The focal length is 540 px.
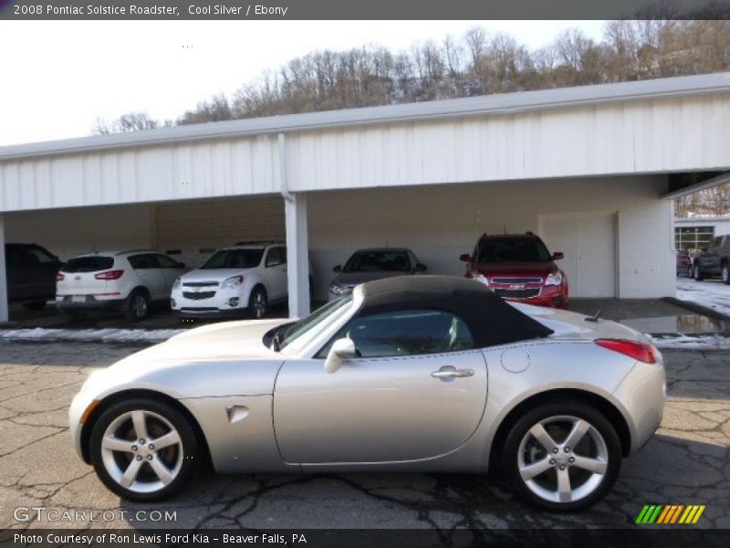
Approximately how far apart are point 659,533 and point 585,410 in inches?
29.1

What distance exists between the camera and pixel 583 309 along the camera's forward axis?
36.4ft

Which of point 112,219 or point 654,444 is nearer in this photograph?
point 654,444

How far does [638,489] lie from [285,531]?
89.3 inches

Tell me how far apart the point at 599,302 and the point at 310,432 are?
1067 cm

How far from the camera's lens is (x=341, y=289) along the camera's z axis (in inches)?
377

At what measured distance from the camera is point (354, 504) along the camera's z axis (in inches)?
131

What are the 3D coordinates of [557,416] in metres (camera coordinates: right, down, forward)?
(1.14, 0.84, 3.20)

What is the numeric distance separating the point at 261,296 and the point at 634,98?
739 centimetres

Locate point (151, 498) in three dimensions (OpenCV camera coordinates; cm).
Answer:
(-133, 139, 334)

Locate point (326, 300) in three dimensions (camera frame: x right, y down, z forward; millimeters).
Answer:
(-1039, 721, 14383)

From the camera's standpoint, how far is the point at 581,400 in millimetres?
3264

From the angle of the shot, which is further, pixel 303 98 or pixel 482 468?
pixel 303 98

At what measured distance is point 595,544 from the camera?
2.87m

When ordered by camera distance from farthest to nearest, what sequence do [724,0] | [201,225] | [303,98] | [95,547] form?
[303,98] > [724,0] > [201,225] > [95,547]

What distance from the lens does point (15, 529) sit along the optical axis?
123 inches

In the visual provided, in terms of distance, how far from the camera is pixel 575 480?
10.6 feet

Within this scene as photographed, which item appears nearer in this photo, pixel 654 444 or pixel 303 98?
pixel 654 444

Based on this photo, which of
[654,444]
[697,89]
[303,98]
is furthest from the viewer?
[303,98]

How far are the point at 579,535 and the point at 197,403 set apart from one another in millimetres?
2326

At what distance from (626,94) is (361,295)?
5.71 meters

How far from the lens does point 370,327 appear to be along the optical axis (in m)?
3.44

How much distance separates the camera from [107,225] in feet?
55.5
